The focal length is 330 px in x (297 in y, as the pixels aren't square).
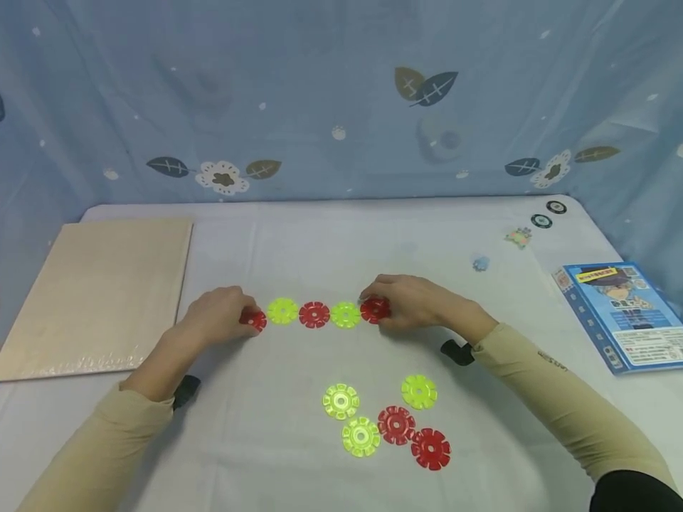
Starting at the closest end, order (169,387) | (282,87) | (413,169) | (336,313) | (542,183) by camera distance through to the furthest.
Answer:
(169,387), (282,87), (336,313), (413,169), (542,183)

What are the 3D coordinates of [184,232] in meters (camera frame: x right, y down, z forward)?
(-0.282, -0.047, 0.585)

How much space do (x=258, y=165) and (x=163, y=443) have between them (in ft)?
1.528

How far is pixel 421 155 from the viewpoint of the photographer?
0.561 m

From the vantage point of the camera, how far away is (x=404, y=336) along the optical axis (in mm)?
496

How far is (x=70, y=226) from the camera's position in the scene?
572 millimetres

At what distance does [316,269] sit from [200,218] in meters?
0.254

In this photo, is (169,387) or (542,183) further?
(542,183)

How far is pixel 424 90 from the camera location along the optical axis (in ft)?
1.531

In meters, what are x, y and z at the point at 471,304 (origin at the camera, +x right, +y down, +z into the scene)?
(0.165, 0.068, 0.427)

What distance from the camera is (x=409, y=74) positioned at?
1.472 feet

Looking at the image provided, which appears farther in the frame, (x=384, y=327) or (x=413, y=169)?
(x=413, y=169)

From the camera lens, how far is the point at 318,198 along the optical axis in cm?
65.5

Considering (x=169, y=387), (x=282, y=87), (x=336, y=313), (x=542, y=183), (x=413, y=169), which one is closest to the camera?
(x=169, y=387)

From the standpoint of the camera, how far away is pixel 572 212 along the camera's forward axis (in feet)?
2.264

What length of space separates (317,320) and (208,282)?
195mm

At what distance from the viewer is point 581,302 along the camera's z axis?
0.541 m

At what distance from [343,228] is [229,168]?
0.234 meters

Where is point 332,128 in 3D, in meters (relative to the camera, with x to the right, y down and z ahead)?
(-0.015, -0.215, 0.507)

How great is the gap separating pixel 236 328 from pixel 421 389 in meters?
0.267

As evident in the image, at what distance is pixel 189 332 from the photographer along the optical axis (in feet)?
1.198

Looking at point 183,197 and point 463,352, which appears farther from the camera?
point 183,197

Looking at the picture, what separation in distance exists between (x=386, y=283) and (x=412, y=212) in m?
0.254
